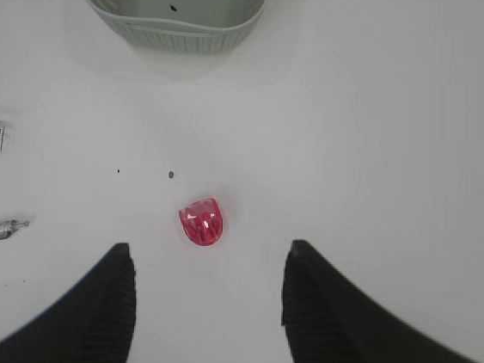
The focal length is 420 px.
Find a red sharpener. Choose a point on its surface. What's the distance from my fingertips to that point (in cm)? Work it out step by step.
Where the fingertips would meet: pixel (206, 253), depth ≈ 12.1 cm
Red sharpener: pixel (201, 221), depth ≈ 38.1 cm
Ahead = object depth − fingertip depth = 38.1 − 12.1 = 26.0 cm
Right of the fingertips ≈ -0.7 cm
Down from the fingertips ≈ 2.6 cm
Distance = √(ahead² + right² + down²) = √(26.0² + (-0.7)² + 2.6²) = 26.1 cm
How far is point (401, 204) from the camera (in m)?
0.40
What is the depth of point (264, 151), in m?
0.41
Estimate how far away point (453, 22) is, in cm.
41.6
